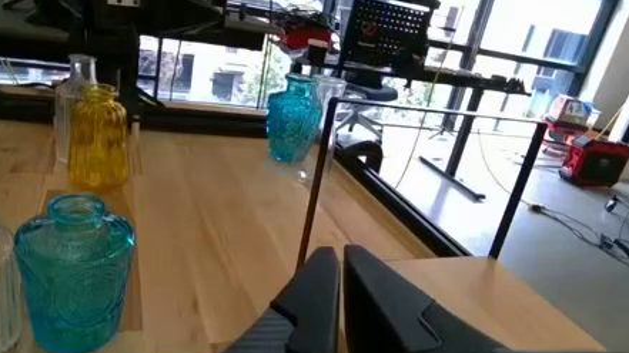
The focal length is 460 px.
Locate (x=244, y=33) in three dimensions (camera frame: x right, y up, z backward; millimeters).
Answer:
(-171, 347, -1127)

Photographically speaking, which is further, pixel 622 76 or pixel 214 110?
pixel 622 76

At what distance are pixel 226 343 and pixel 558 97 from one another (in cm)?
521.3

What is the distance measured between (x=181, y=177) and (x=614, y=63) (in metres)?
5.190

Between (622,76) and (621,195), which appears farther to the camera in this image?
(622,76)

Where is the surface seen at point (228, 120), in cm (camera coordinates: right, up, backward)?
(-14.9, 9.7, -80.2)

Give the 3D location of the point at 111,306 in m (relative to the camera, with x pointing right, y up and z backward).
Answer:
(-0.132, -0.085, -0.293)

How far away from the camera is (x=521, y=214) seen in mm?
3142

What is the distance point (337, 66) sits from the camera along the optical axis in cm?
250.9

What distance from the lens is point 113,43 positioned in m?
0.640

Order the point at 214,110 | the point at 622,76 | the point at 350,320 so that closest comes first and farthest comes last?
the point at 350,320
the point at 214,110
the point at 622,76

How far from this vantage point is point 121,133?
1.640 ft

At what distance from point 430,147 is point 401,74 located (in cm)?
152.2

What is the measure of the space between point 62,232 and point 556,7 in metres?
5.212

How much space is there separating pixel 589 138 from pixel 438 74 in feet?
6.088

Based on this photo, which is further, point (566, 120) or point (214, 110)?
point (566, 120)

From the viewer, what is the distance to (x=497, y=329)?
0.342 m

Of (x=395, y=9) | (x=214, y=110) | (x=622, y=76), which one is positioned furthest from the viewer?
(x=622, y=76)

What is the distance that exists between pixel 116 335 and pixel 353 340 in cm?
28.0

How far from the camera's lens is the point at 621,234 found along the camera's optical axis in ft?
10.359

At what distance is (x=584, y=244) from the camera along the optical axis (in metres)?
2.871

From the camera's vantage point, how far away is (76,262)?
0.261m

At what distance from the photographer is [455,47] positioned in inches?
173.70
